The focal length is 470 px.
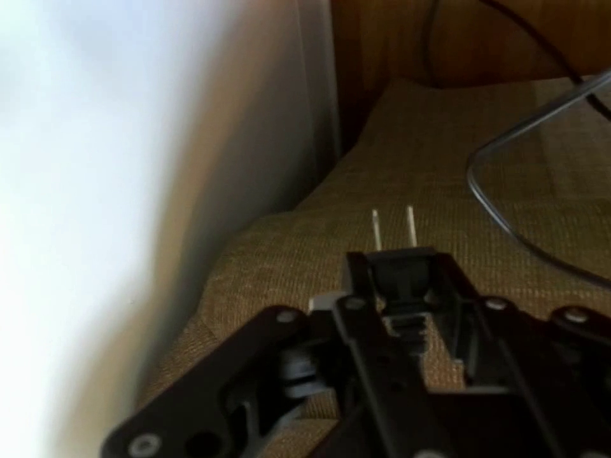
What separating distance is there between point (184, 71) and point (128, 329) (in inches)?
9.34

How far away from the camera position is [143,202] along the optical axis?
394 mm

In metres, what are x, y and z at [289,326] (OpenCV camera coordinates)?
(-0.004, 0.024, 0.114)

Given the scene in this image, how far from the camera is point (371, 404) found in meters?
0.08

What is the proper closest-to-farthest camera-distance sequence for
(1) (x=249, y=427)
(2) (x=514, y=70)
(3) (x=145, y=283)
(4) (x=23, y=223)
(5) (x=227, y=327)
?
(1) (x=249, y=427), (4) (x=23, y=223), (5) (x=227, y=327), (3) (x=145, y=283), (2) (x=514, y=70)

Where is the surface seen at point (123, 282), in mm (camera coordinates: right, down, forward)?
(-147, 43, 378)

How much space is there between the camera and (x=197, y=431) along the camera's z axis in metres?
0.08

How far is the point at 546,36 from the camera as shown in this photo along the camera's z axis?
0.80 metres

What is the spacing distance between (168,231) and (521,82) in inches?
24.84

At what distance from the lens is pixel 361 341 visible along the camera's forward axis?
0.337 feet

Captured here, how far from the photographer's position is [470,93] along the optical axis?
0.75 m

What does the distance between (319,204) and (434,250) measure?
0.36 m

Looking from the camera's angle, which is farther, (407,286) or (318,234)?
(318,234)

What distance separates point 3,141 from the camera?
27.6cm

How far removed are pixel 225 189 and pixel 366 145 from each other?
0.24 m

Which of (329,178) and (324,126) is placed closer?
(329,178)

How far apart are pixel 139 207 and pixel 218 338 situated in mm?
127

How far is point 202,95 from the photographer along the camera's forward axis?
46.7 centimetres

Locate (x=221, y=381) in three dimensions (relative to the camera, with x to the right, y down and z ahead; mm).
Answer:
(-17, 31, 95)

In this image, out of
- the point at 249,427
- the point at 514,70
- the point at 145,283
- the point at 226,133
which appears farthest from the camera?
the point at 514,70

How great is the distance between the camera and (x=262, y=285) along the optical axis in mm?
359

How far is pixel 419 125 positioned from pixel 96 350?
1.710ft

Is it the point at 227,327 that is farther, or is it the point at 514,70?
the point at 514,70
